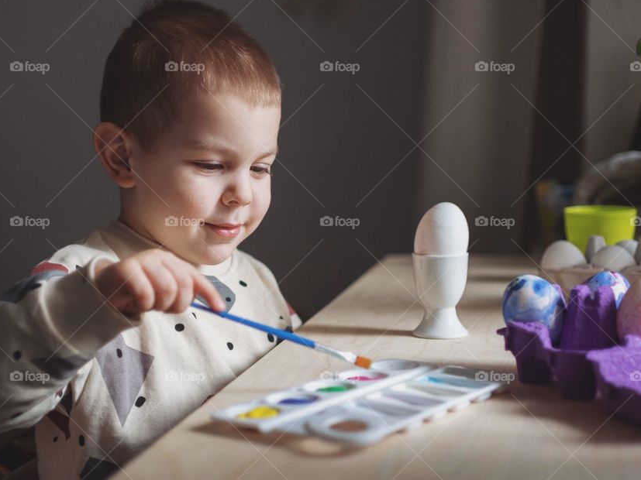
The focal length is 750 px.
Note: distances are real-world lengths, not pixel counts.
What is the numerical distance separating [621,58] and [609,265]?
0.96 meters

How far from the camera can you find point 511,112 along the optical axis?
1848 mm

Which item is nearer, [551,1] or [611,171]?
[611,171]

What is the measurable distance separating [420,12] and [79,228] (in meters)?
0.98

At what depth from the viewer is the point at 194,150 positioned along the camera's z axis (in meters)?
0.93

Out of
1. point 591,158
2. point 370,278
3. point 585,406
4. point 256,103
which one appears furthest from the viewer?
point 591,158

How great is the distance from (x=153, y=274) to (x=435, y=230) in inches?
14.9

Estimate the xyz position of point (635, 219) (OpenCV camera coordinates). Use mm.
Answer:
(561, -37, 1327)

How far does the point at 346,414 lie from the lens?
1.88 ft

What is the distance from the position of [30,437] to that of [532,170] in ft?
4.38

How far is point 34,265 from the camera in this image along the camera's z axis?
188cm

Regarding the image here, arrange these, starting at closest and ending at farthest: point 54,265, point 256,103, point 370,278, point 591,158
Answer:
point 54,265 → point 256,103 → point 370,278 → point 591,158

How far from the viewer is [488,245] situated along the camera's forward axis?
192cm

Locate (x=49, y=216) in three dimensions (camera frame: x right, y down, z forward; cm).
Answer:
(-66, -6, 184)

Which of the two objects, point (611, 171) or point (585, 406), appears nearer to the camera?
point (585, 406)

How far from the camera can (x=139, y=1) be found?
1.79 m

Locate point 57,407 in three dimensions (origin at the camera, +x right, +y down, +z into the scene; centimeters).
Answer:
(-30, 19, 85)

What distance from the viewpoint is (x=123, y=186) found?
1.00m

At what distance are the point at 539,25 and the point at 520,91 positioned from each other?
164 millimetres

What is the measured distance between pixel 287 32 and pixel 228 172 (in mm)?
951

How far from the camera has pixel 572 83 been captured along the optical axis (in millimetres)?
1809

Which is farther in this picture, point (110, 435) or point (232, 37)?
point (232, 37)

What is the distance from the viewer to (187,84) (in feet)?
3.08
